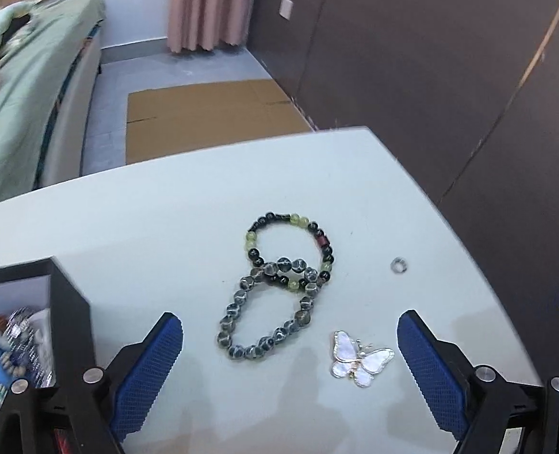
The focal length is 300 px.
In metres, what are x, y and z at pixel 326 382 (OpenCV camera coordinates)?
(0.028, 0.096, 0.162)

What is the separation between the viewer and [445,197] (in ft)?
2.04

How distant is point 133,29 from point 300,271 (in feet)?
5.52

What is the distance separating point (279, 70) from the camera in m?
1.23

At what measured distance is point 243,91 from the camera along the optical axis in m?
1.19

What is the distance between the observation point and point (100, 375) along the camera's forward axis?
0.06 m

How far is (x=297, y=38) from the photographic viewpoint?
1025 millimetres

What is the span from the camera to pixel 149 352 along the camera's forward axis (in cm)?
8.0

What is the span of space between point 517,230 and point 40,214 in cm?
73.5

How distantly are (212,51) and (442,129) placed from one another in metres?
1.39

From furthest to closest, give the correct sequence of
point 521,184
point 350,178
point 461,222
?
point 461,222 → point 521,184 → point 350,178

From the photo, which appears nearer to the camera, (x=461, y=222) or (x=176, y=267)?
(x=176, y=267)

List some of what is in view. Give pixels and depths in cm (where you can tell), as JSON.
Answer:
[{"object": "dark wall", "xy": [480, 48], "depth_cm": 41.8}, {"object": "white butterfly brooch", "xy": [360, 359], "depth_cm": 17.2}, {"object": "white table", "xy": [144, 239], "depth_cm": 19.8}, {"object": "black jewelry box", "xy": [0, 359]}, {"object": "small silver ring", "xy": [398, 264]}]

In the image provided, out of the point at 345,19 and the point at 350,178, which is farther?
the point at 345,19

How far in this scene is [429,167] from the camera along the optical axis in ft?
2.12

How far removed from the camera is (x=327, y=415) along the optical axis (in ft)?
0.49

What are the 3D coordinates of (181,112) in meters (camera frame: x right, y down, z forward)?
(-0.380, -0.445, 1.034)

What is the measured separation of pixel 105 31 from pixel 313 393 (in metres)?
1.76
